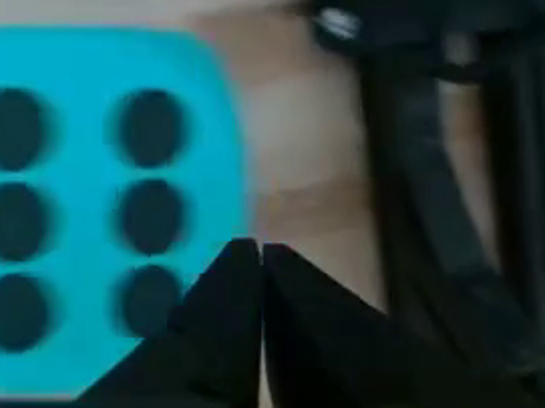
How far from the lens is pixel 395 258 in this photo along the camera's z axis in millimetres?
243

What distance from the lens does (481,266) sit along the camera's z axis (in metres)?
0.223

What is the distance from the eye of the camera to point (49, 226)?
0.133m

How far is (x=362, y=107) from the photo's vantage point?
239 mm

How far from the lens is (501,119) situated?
0.247 m

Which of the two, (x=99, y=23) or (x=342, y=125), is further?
(x=342, y=125)

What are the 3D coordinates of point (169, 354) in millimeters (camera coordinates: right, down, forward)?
(-11, 15, 67)

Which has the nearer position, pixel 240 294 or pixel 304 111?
pixel 240 294

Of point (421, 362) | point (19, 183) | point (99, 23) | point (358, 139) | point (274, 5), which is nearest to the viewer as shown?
point (421, 362)

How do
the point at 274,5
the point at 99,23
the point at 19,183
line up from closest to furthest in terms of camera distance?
the point at 19,183
the point at 99,23
the point at 274,5

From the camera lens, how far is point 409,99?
22.5 centimetres

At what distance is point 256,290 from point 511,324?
0.150m

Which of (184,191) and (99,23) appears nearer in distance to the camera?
(184,191)

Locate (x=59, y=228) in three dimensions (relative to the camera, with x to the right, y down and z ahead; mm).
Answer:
(-45, 5, 134)

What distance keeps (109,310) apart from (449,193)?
0.131 m

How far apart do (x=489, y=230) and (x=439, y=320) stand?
5.1cm

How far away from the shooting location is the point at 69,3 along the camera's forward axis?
19.8 cm

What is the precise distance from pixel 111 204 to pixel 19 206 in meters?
0.019

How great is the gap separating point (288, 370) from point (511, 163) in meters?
0.188

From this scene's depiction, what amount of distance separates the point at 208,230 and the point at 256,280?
0.056 m

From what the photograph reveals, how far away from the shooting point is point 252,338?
73 millimetres

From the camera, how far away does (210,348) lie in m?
0.069

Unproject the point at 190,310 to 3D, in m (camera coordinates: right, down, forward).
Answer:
(-0.010, 0.013, 0.079)
